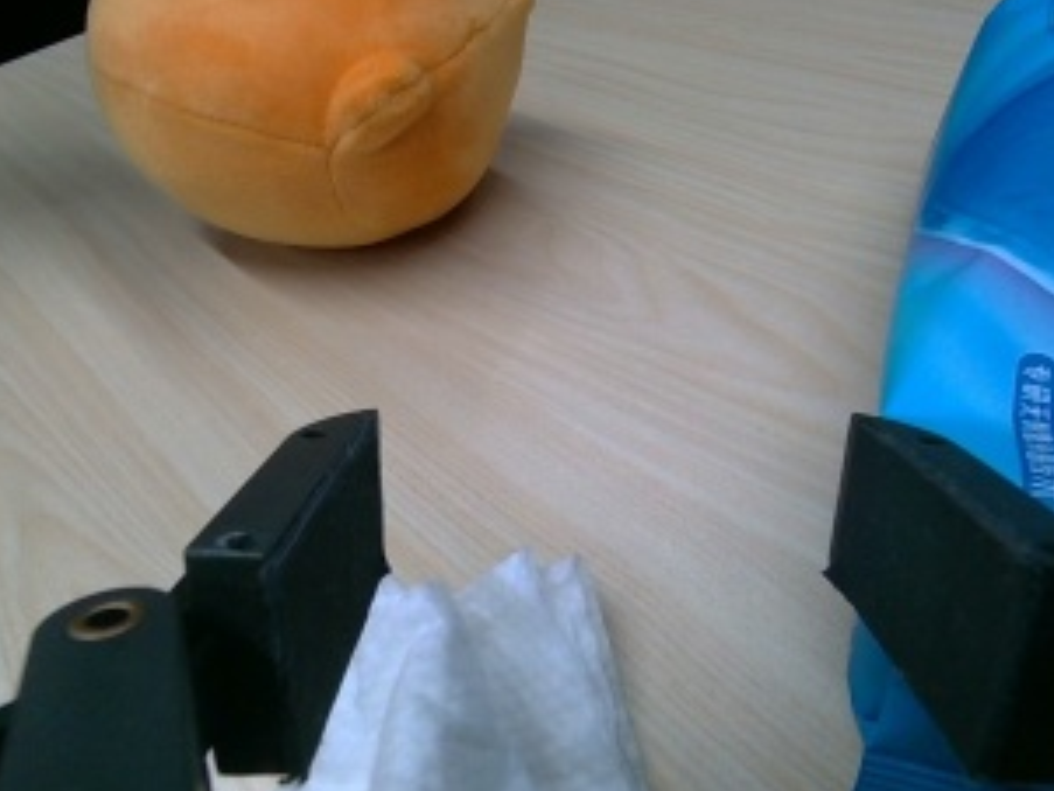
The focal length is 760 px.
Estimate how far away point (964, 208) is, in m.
0.146
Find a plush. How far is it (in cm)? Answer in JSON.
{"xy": [306, 99], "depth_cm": 21.3}
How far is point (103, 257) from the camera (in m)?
0.304
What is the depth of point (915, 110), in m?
0.288
